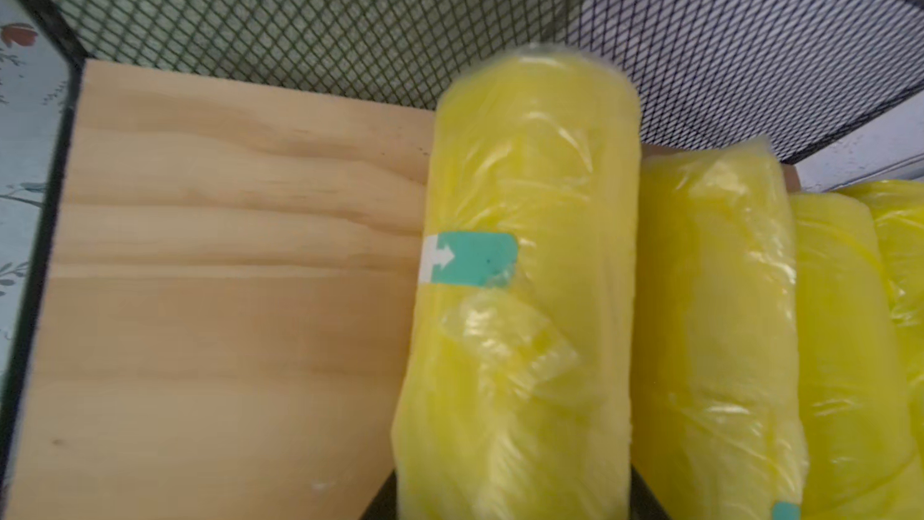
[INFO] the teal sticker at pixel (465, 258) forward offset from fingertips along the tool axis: 0.9 cm.
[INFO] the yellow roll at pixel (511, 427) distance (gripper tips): 3.3 cm.
